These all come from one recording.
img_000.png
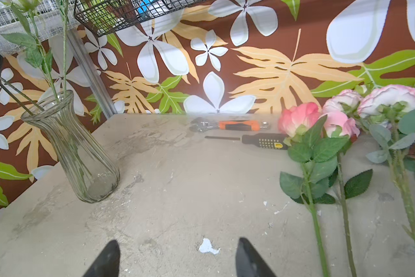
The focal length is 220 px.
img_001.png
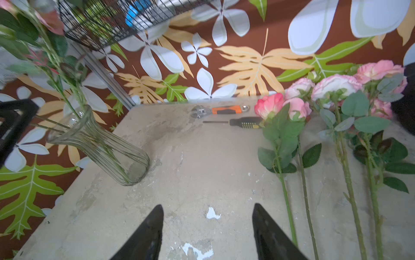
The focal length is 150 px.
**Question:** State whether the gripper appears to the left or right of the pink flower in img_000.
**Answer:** left

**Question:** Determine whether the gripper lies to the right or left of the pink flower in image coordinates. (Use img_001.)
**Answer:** left

